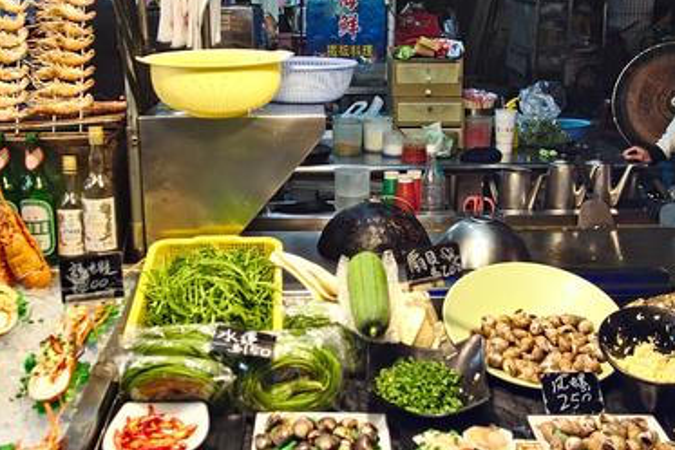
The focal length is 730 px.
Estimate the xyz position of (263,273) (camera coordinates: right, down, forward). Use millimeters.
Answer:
(-244, 156, 2416)

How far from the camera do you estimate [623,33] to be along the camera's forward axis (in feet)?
36.3

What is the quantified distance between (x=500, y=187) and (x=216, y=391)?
10.5 ft

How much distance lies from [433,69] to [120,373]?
359 centimetres

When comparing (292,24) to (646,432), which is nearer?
(646,432)

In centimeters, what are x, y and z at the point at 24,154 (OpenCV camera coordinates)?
(-111, -25, 258)

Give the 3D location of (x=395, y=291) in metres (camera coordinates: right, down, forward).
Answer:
(0.18, 0.20, 2.28)

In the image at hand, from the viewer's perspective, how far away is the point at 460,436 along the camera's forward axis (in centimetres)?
188

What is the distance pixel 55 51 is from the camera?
8.27 ft

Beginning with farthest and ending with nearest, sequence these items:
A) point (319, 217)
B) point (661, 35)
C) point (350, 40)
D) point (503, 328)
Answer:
point (661, 35), point (350, 40), point (319, 217), point (503, 328)

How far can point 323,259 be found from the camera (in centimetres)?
273

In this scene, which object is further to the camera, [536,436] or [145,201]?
[145,201]

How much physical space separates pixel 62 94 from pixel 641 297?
6.98 feet

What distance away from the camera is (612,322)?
2142 mm

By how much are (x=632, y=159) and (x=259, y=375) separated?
2.97 m

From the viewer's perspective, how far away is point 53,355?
6.73 ft

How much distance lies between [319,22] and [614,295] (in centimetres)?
655

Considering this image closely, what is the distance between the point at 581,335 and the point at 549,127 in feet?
11.6

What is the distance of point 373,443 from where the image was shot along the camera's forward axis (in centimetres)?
185

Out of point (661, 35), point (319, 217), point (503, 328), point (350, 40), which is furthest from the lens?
point (661, 35)

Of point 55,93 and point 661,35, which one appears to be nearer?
point 55,93

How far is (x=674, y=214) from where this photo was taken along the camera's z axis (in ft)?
11.3

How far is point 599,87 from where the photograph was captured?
11.2 meters
